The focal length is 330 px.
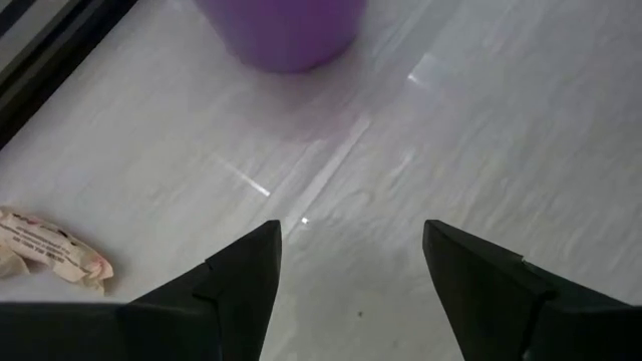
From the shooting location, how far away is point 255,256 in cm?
7.8

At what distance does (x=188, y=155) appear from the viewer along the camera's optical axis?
21.9 centimetres

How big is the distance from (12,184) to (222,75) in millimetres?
157

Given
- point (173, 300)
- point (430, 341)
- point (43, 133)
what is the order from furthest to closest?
point (43, 133)
point (430, 341)
point (173, 300)

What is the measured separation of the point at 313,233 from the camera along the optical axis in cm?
21.1

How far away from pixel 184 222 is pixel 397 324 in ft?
0.496

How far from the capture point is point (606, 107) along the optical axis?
225mm

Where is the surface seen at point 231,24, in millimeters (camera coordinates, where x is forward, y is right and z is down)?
(176, -50, -87)

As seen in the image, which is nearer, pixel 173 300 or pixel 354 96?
pixel 173 300

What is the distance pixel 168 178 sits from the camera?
0.709 feet

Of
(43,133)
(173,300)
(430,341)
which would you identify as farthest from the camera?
(43,133)

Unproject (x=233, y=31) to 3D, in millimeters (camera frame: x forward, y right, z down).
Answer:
(185, -52, -87)

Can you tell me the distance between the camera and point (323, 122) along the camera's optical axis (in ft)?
0.731

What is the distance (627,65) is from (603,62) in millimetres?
17

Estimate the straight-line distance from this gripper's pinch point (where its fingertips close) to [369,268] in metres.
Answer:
0.106

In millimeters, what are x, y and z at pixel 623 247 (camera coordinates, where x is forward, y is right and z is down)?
(209, 195, 41)

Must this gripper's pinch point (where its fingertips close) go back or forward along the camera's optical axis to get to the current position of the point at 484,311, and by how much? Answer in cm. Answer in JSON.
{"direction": "back", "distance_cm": 3.5}

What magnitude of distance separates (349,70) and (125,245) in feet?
0.624

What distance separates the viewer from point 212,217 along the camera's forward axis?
0.696 ft

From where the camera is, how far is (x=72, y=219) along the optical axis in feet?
0.694

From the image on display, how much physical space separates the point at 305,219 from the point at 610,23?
0.263 meters

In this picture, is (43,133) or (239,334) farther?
(43,133)

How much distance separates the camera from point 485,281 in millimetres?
74

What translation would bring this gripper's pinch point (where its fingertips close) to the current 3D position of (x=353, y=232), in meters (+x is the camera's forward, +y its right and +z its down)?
(0.101, 0.009, 0.012)

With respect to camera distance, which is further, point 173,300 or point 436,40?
point 436,40

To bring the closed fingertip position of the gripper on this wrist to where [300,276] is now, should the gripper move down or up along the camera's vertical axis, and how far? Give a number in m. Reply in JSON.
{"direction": "down", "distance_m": 0.040}

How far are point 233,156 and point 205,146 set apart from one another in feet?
0.068
